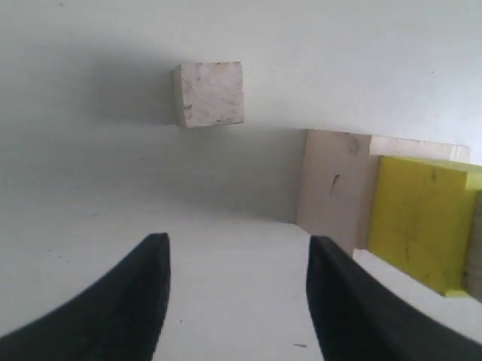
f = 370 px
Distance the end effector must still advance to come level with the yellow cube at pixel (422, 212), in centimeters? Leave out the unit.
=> 7
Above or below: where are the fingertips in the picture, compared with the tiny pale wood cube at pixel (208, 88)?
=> below
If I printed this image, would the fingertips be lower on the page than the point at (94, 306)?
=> no
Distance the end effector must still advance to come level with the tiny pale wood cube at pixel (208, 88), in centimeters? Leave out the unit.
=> 13
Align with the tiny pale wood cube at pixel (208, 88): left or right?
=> left
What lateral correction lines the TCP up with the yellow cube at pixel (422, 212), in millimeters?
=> 93 right
